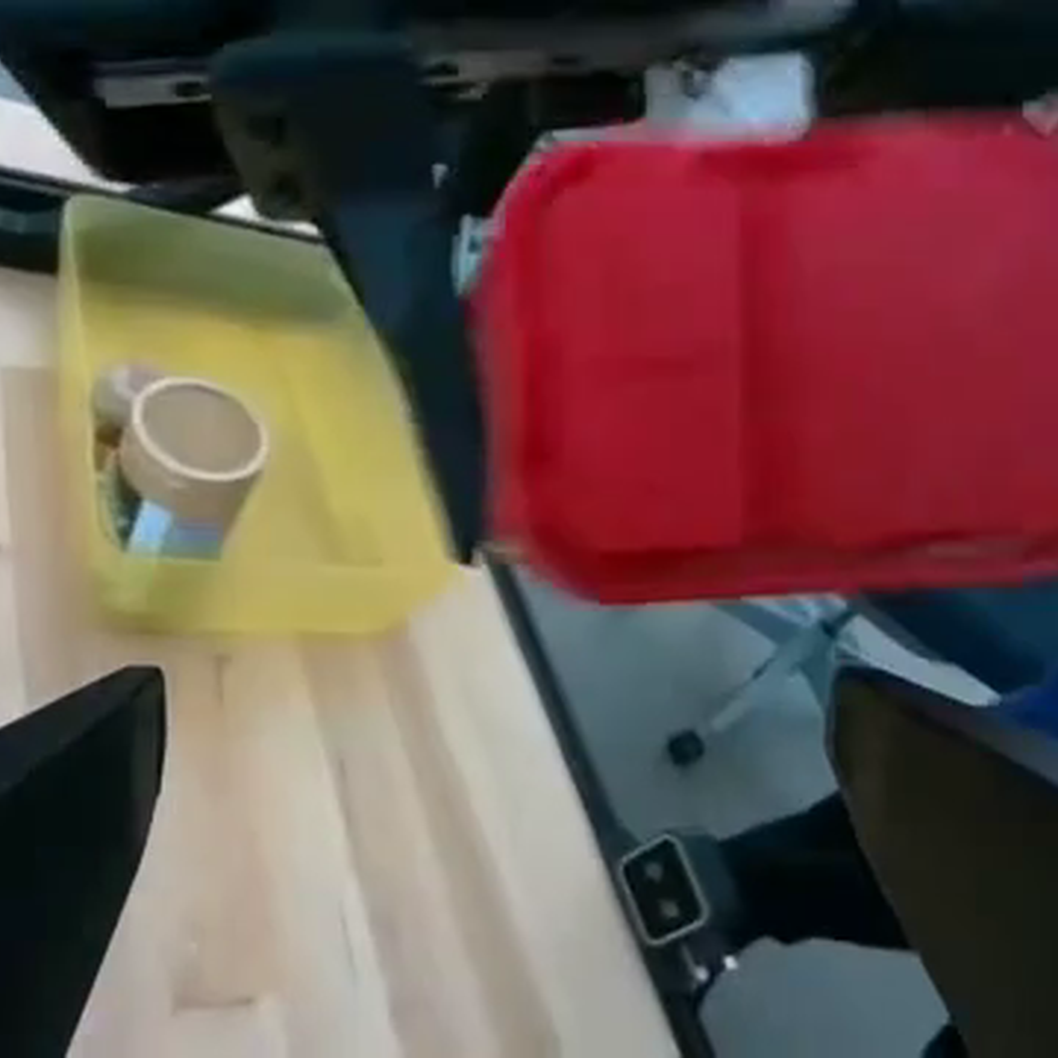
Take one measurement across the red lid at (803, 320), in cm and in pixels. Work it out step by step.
Real span ≈ 4.4 cm
Endpoints: (792, 142), (820, 588)
Span in pixels = √((820 − 792)² + (588 − 142)²) = 447 px
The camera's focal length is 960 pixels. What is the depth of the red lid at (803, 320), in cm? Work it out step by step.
Depth = focal length × real span ÷ span in pixels = 960 × 4.4 ÷ 447 = 9.4 cm
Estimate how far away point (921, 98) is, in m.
0.151
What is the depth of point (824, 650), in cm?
192.6
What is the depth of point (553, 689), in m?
0.552
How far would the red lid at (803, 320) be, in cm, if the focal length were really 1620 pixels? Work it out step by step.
Depth = focal length × real span ÷ span in pixels = 1620 × 4.4 ÷ 447 = 15.9 cm
